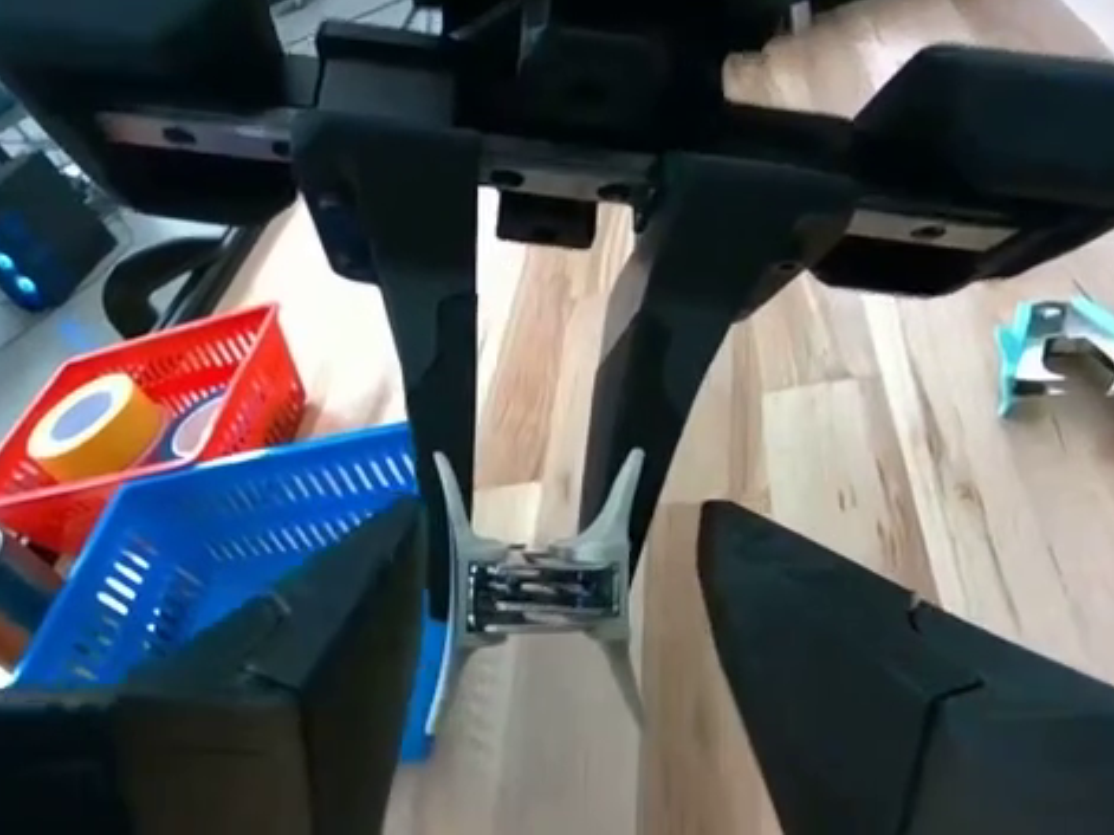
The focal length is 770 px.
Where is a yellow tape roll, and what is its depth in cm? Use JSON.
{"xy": [95, 434], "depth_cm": 38.1}
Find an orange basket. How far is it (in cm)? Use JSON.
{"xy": [57, 505], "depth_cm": 35.2}
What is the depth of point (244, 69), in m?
0.126
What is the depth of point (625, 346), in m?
0.134
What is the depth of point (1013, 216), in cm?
12.8
